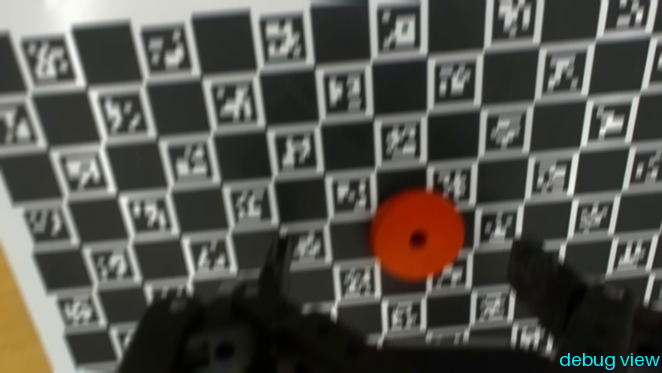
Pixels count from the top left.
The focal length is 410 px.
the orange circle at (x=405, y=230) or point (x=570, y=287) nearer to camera point (x=570, y=287)
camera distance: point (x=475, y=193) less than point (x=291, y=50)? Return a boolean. false
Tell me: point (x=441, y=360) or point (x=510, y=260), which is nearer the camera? point (x=441, y=360)
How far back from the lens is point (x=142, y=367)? 0.084 metres
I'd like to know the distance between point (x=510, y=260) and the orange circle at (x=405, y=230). 0.042 metres
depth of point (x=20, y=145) 0.147 metres
